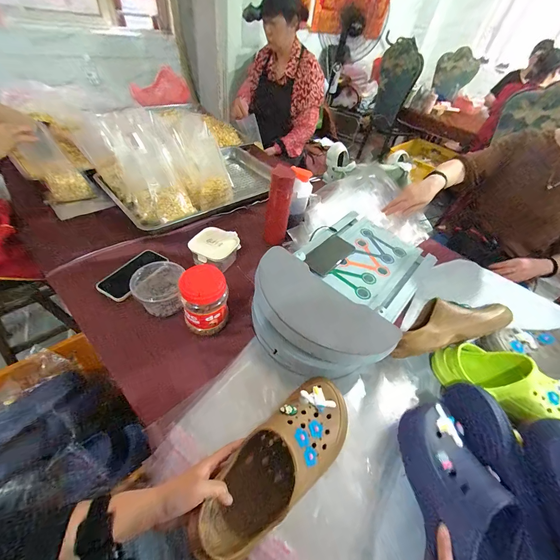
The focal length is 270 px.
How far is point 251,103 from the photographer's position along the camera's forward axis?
4.409 ft

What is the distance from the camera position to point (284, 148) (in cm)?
136.8

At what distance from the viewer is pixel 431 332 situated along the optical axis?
1.775 feet

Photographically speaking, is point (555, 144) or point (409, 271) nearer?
point (409, 271)

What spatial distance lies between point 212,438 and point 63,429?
1.308 ft

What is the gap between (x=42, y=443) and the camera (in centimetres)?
57.0

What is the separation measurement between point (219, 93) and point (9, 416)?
1.93 m

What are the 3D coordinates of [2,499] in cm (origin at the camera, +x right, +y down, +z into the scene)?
(-51.4, 40.6, 49.3)

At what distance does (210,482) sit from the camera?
358 mm

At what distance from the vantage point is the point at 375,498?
0.41 m

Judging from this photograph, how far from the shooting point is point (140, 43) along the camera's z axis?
1734 millimetres

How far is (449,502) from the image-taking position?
35.9 centimetres

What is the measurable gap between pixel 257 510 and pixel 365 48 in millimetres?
2587

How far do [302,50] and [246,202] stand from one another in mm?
878

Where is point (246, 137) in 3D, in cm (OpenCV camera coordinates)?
(-15.2, -65.4, 121.9)

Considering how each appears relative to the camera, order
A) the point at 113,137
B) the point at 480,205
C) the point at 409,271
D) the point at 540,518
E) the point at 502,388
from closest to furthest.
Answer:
the point at 540,518 → the point at 502,388 → the point at 409,271 → the point at 113,137 → the point at 480,205

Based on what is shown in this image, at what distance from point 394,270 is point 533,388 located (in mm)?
347

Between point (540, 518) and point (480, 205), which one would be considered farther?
point (480, 205)

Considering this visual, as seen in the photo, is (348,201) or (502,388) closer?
(502,388)

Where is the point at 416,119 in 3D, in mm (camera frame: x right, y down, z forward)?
(1178, -1387, 2299)

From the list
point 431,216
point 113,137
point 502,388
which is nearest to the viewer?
point 502,388

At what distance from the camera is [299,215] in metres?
0.81

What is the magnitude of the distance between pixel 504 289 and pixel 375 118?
7.315 ft
